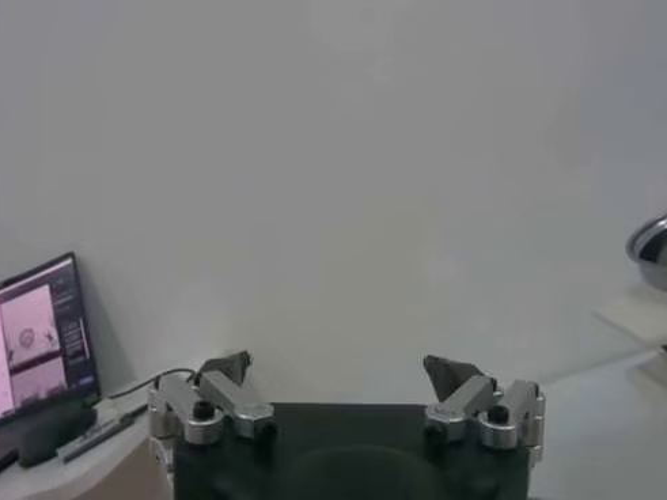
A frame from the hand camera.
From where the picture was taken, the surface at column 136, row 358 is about 701 mm away.
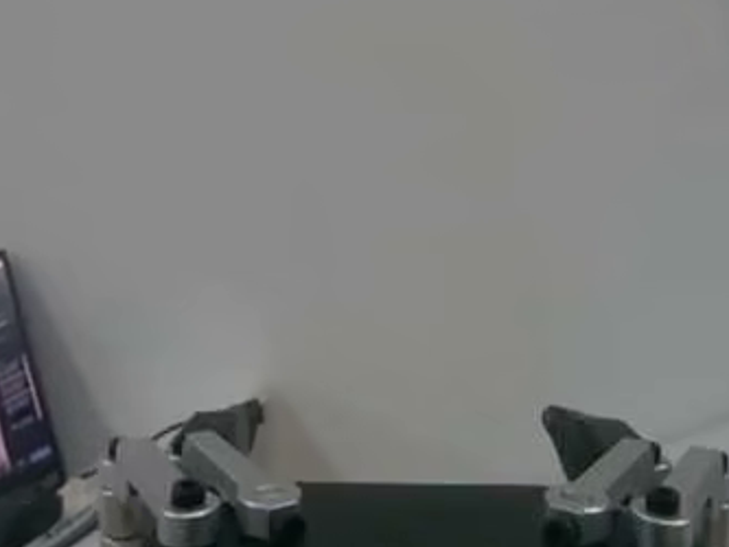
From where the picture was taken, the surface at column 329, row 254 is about 653 mm away.
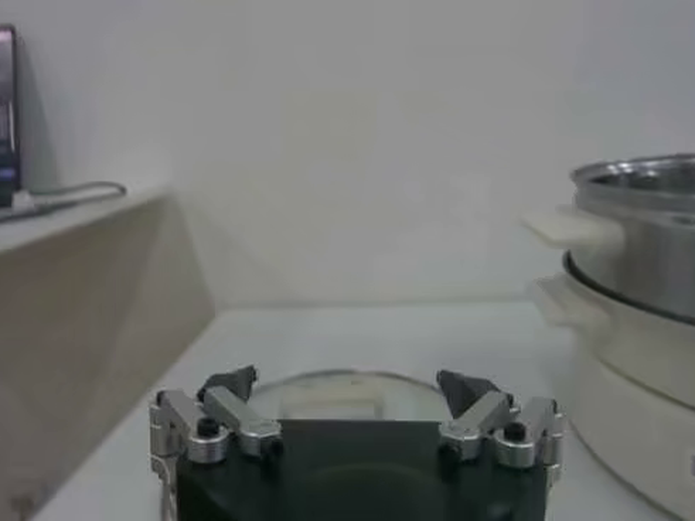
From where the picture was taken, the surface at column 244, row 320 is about 676 mm away.
